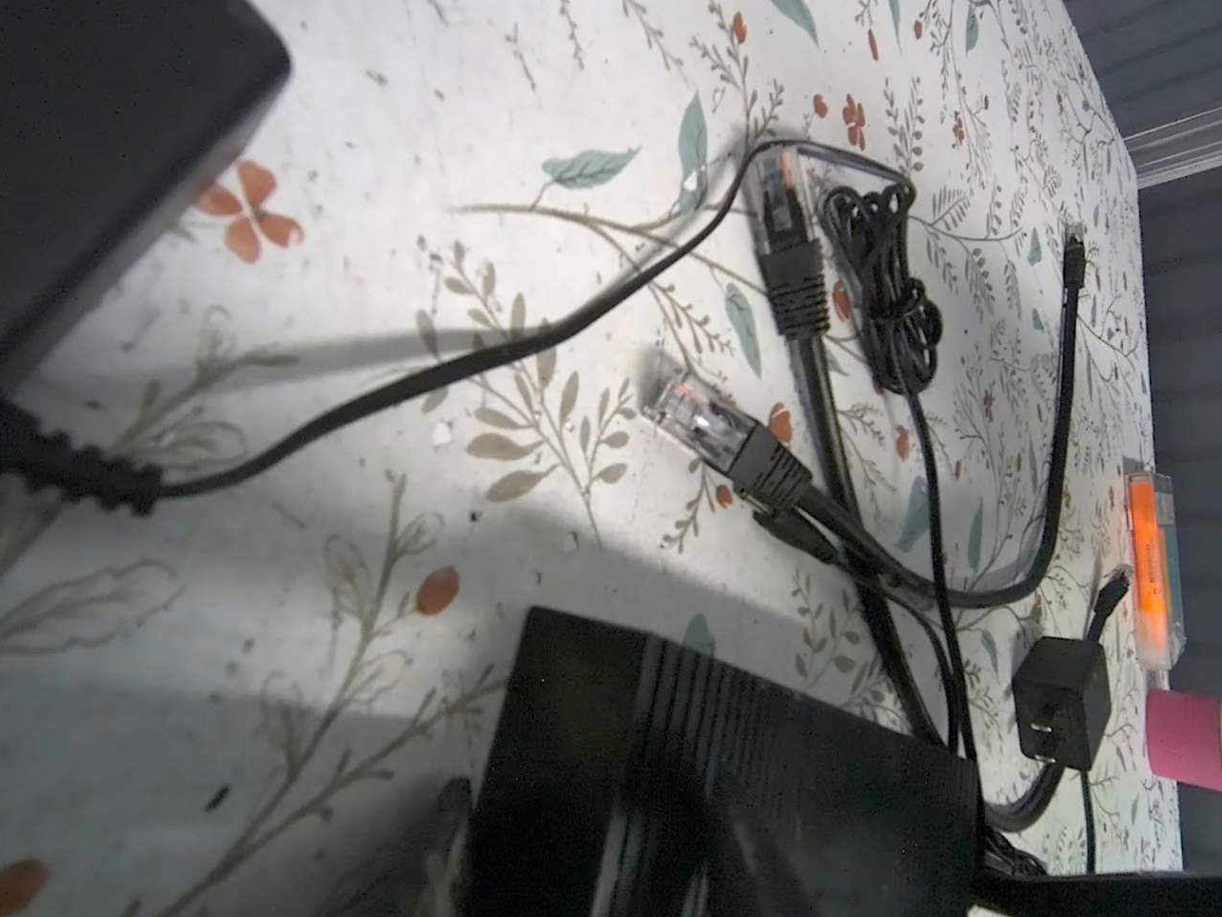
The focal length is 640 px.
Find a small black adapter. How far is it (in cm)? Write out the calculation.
Position in the image: (1060, 681)
Opposite edges: (1061, 638), (1061, 766)
Apparent size = 766 - 638 = 128 px
Physical size ≈ 5.3 cm
Depth = focal length · physical size / apparent size = 640 · 5.3 / 128 = 26.5 cm
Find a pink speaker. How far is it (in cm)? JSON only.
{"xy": [1200, 728], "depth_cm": 46.8}
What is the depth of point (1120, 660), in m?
0.44
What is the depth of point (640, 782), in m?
0.09
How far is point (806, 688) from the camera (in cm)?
16.9
